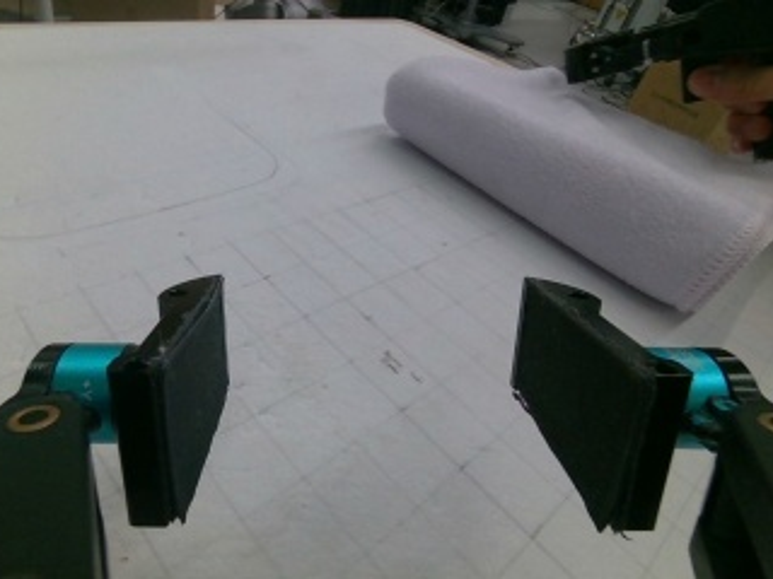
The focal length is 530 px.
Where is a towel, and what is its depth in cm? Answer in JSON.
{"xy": [583, 170], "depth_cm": 23.6}
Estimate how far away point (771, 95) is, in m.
0.294
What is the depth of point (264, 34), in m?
0.435
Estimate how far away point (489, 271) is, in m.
0.229
